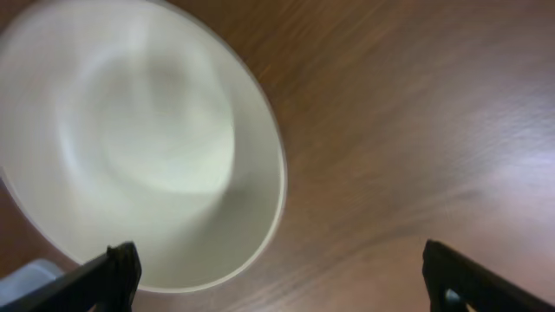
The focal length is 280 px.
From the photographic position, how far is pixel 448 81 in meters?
0.179

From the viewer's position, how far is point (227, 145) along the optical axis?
0.709ft

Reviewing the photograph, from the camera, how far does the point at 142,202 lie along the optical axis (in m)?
0.245

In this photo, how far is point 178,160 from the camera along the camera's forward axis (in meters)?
0.227

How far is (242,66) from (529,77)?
18.1cm

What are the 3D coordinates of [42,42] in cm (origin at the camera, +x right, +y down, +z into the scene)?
(-17.3, -8.4, 20.7)

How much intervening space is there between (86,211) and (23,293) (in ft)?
0.546

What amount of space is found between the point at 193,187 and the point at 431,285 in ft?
0.612

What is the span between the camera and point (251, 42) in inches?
7.42

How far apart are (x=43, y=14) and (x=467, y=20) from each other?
28.4 centimetres

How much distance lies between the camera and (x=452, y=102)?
183 millimetres

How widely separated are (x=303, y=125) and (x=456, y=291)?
144 millimetres

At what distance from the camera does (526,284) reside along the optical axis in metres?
0.221

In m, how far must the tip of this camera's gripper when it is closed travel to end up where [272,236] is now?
0.149

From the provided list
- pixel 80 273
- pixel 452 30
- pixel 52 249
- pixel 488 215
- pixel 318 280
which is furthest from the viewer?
pixel 52 249

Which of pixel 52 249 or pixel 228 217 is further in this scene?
pixel 52 249

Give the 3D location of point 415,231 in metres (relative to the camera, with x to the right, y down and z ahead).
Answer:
(0.110, 0.060, 0.219)

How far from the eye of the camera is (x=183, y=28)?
191 millimetres

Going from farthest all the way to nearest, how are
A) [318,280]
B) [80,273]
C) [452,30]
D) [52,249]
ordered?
[52,249], [318,280], [452,30], [80,273]

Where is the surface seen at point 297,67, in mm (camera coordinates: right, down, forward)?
(15, -59, 190)

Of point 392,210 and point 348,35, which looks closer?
point 348,35

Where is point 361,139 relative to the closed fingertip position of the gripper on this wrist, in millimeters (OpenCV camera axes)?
(62, -45, 106)

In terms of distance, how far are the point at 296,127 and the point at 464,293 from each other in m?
0.148

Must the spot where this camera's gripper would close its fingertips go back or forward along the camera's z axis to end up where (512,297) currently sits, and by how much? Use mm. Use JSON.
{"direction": "back", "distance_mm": 34}

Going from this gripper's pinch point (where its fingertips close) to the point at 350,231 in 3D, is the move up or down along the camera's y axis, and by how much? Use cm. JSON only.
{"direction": "down", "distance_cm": 2.7}

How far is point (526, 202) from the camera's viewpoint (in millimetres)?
198

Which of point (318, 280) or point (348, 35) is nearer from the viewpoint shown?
point (348, 35)
